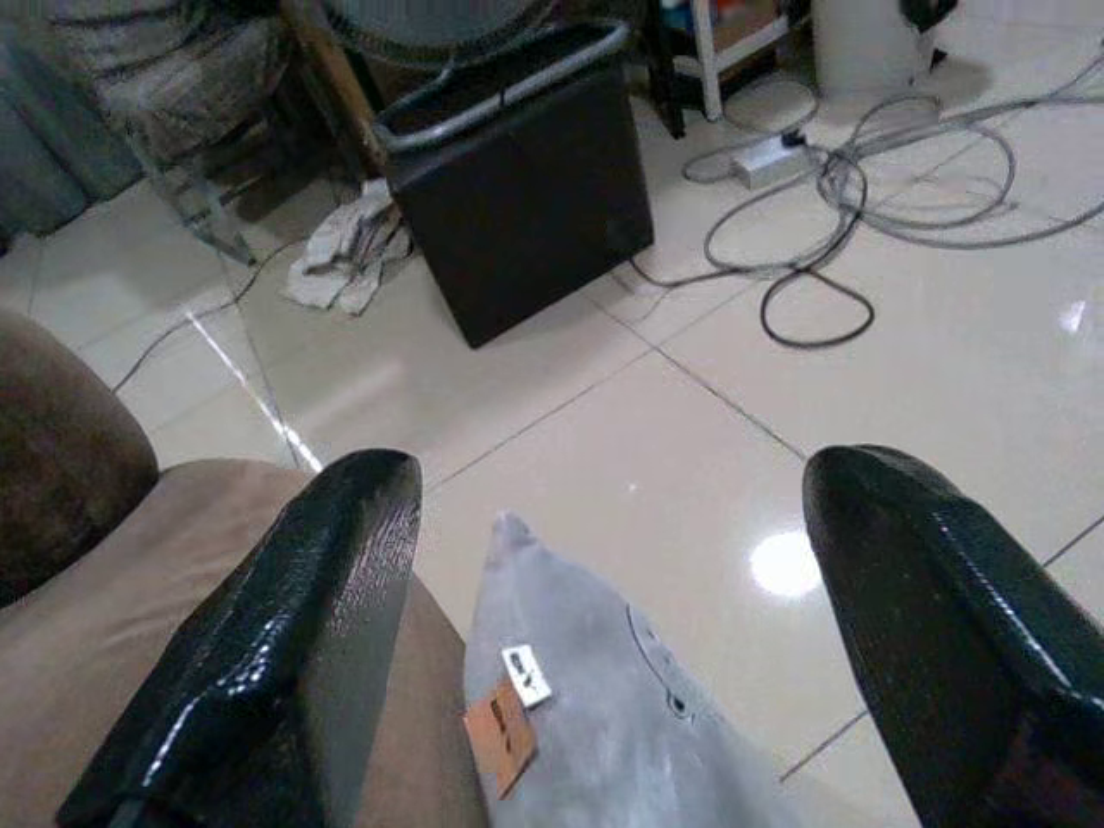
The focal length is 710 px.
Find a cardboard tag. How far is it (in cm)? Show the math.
Pixel: (501, 732)
Endpoints: (484, 698), (518, 777)
Apparent span = sqrt((518 - 484)^2 + (777 - 698)^2) = 86 px
Physical span ≈ 3.9 cm
Distance = focal length * physical span / apparent span = 710 * 3.9 / 86 = 32.2 cm
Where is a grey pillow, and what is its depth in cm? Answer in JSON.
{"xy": [639, 751], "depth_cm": 30.0}
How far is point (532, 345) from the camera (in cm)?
108.1
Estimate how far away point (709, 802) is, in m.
0.295
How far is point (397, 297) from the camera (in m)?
1.292
